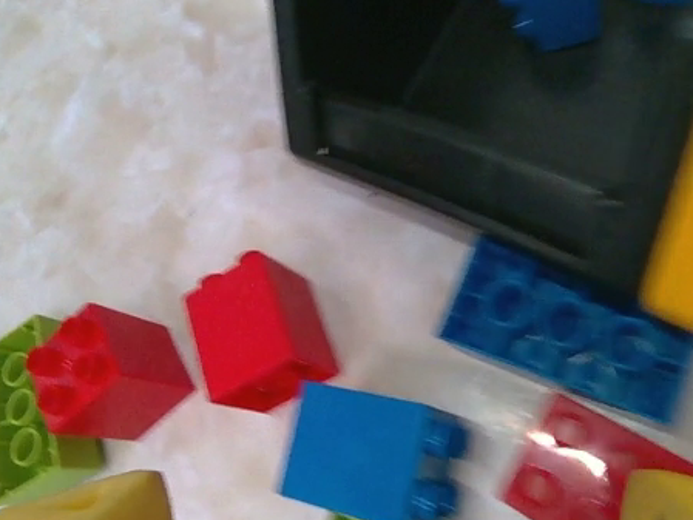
How far is the surface at [341, 415] from me, looking through this camera, in m? Roughly is fine.
=> Depth: 0.16 m.
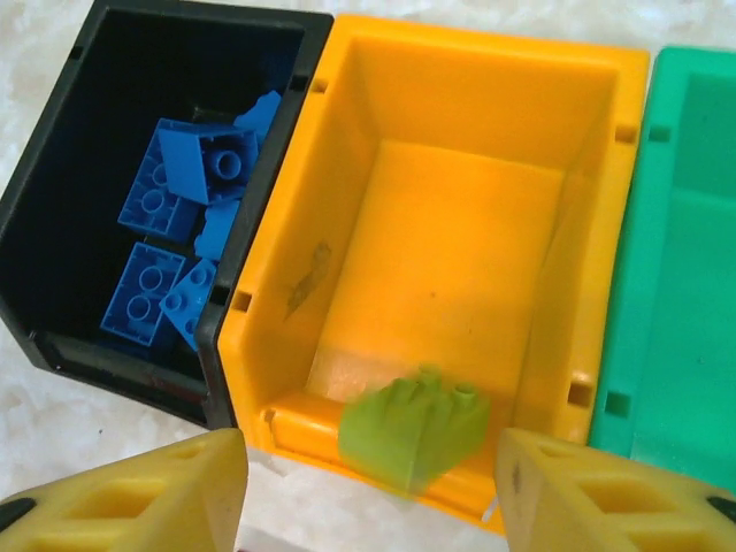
How far is the surface at [596, 255] from me, looking through this camera, in m? Roughly is fine.
=> Depth: 0.14 m.
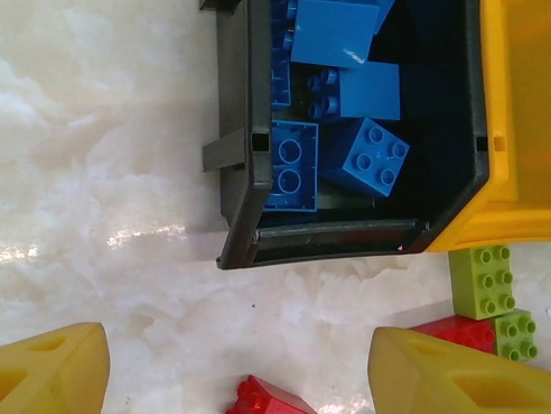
How far is the surface at [160, 238] from me, looking through this camera, in m? Roughly is fine.
=> Depth: 0.23 m.
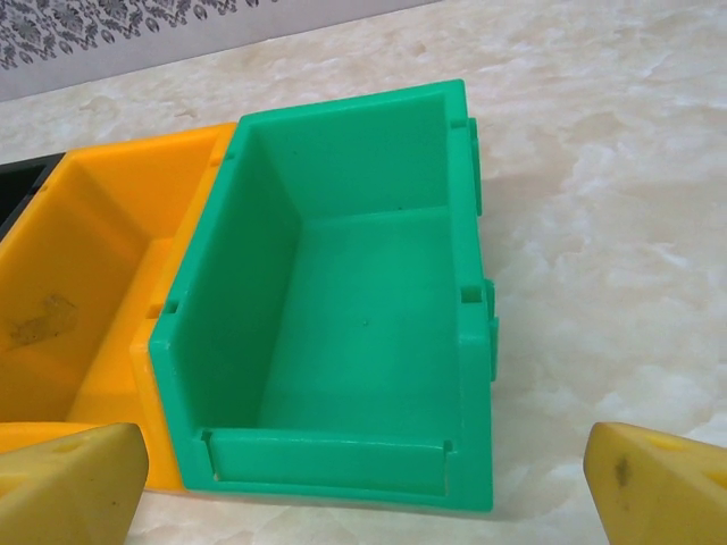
How far is the surface at [670, 240] from me, looking through this camera, in m? Roughly is fine.
=> Depth: 0.22 m.
